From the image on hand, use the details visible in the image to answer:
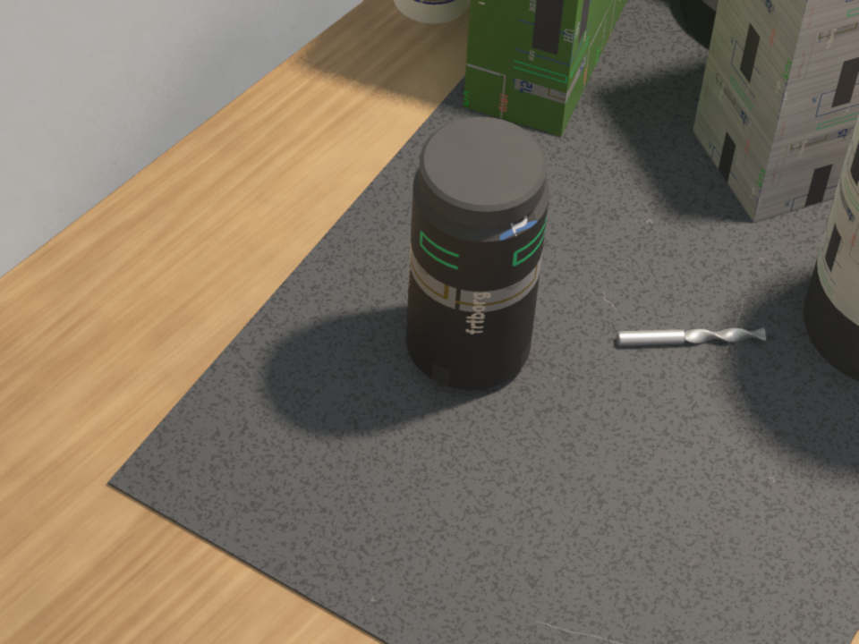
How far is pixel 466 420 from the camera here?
3.376ft

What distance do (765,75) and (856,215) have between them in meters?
0.11

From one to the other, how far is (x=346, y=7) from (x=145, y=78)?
253 mm

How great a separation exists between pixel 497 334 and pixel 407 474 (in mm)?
81

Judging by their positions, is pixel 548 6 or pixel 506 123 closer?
pixel 506 123

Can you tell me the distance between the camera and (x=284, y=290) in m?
1.08

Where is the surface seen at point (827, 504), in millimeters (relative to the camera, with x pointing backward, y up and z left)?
(-1006, -88, -193)

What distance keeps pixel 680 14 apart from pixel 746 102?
14.9 centimetres

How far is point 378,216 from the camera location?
3.640ft

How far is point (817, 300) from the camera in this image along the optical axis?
104.9 centimetres

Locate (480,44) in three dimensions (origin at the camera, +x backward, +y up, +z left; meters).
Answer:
(-1.118, 0.150, -0.028)

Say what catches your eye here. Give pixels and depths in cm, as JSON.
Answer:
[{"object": "jar", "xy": [475, 252], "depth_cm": 94.9}]

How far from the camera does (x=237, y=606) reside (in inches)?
37.87

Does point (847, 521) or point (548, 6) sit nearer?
point (847, 521)

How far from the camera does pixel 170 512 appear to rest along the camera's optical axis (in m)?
0.99

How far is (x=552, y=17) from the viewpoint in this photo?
1.08 meters

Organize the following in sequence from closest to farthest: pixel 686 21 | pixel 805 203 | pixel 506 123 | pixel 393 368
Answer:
1. pixel 506 123
2. pixel 393 368
3. pixel 805 203
4. pixel 686 21

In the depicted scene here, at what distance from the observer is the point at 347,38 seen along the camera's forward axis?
1.20 m
